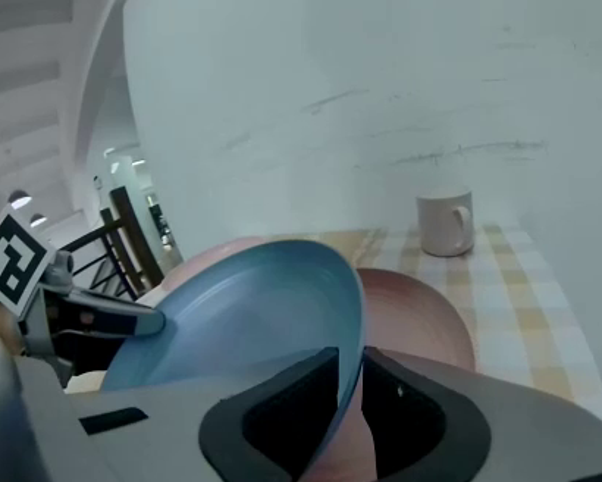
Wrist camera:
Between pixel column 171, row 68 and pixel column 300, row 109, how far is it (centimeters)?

approx. 59.9 cm

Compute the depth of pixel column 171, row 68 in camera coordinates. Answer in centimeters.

approx. 64.3 cm

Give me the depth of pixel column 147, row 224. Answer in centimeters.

approx. 417.2 cm

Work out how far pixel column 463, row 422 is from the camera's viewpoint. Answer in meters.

approx. 0.040 m

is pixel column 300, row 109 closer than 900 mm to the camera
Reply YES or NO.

YES

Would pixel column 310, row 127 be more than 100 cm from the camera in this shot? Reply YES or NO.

NO

